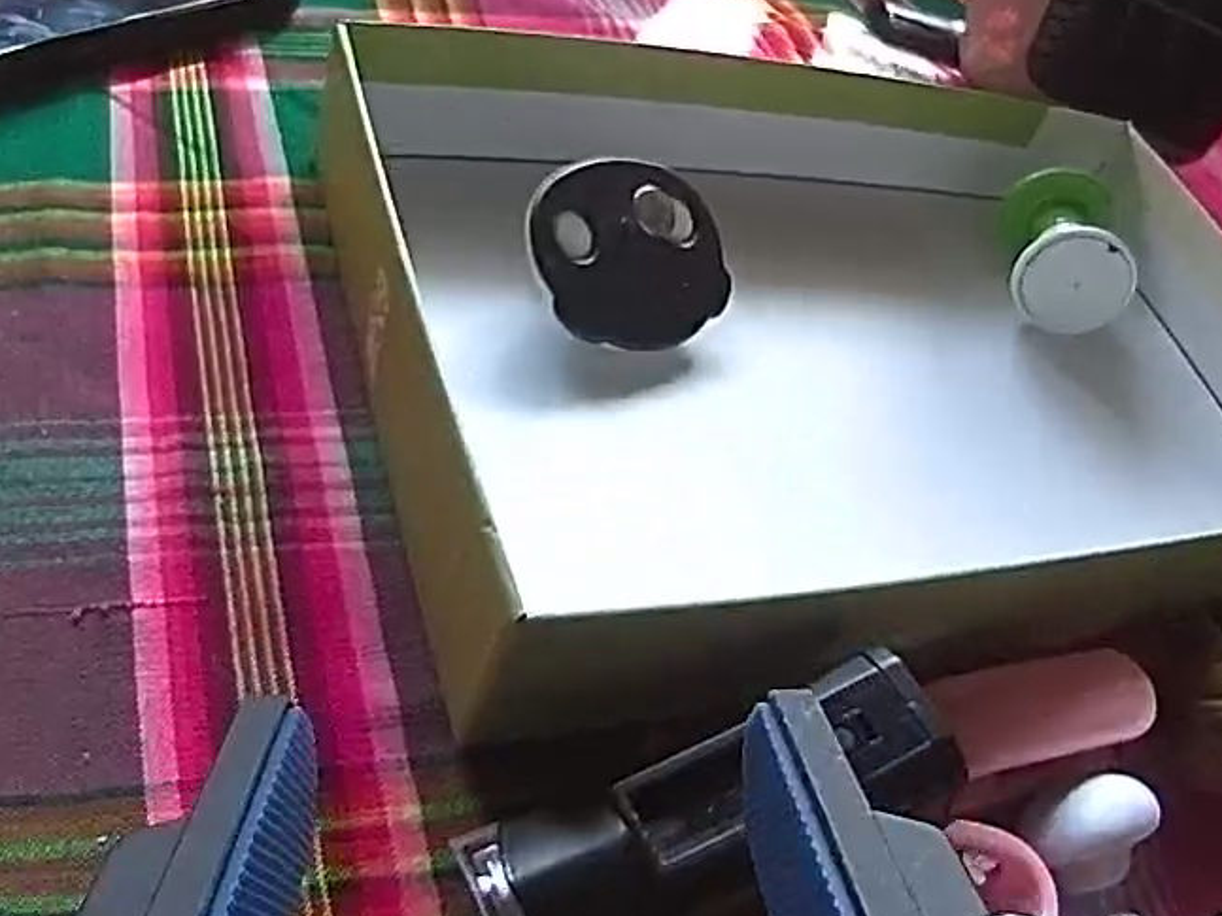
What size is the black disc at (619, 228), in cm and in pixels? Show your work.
Real span ≈ 4.1 cm
Opposite edges: (597, 161), (660, 351)
Span in pixels = √((660 - 597)² + (351 - 161)²) = 200 px
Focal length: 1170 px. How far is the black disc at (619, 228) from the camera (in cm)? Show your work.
Depth = focal length · real span / span in pixels = 1170 · 4.1 / 200 = 24.0 cm
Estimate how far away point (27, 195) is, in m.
0.226
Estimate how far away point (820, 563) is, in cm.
21.3
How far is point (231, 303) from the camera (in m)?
0.222
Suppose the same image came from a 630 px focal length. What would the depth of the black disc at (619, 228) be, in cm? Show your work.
Depth = focal length · real span / span in pixels = 630 · 4.1 / 200 = 12.9 cm
